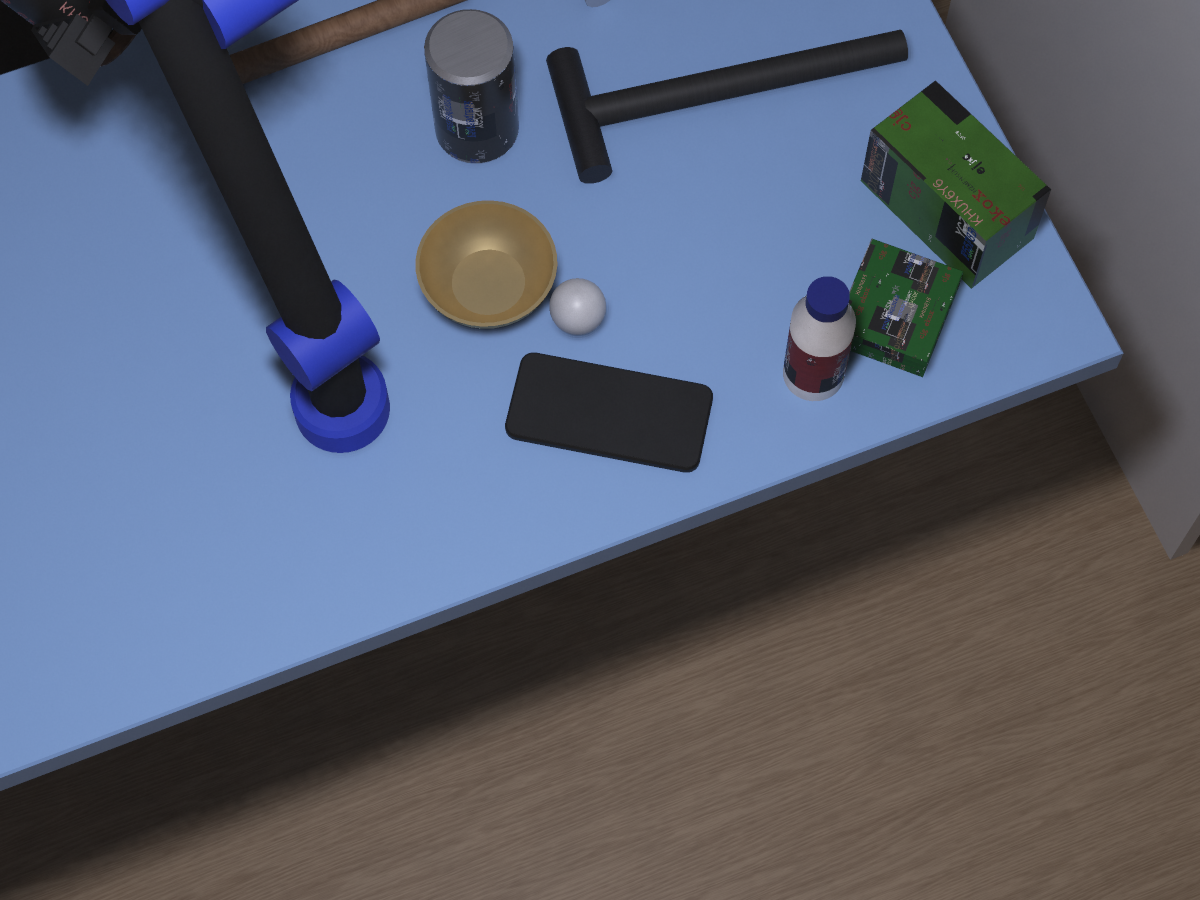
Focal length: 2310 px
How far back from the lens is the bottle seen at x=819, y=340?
1.64 m
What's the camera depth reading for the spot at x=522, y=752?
2.25 m
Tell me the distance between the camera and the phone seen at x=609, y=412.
1.71 m
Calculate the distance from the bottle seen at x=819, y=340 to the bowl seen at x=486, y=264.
0.28 m
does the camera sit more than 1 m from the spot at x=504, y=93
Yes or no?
yes
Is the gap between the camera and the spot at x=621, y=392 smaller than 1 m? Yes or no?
no
